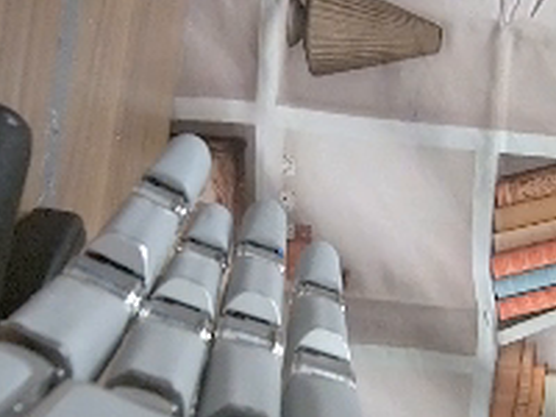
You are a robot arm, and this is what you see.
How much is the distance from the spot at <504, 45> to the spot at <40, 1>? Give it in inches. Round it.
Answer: The estimated distance from the spot at <40, 1> to the spot at <504, 45> is 17 in.
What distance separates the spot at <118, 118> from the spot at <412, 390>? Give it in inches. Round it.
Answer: The spot at <412, 390> lies at a distance from the spot at <118, 118> of about 13 in.
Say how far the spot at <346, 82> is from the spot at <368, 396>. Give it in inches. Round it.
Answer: Straight-line distance, the spot at <346, 82> to the spot at <368, 396>: 10 in.
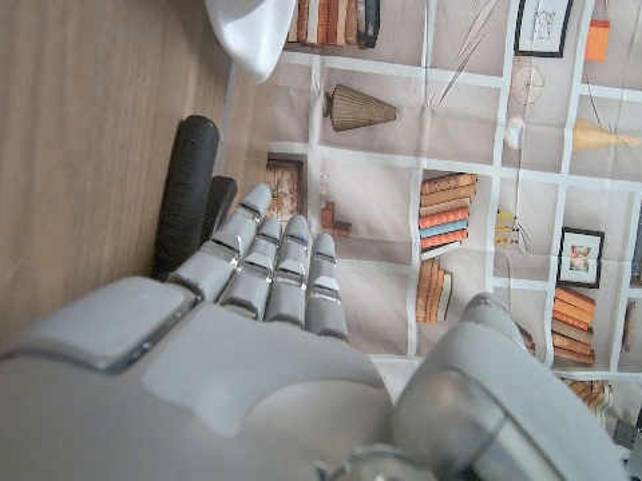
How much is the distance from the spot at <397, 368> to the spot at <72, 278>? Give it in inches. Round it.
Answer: The estimated distance from the spot at <72, 278> to the spot at <397, 368> is 22 in.
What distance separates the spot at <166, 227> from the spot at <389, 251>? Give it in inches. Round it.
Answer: The spot at <389, 251> lies at a distance from the spot at <166, 227> of about 17 in.
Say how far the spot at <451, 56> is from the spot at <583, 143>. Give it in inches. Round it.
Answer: Straight-line distance, the spot at <451, 56> to the spot at <583, 143>: 12 in.
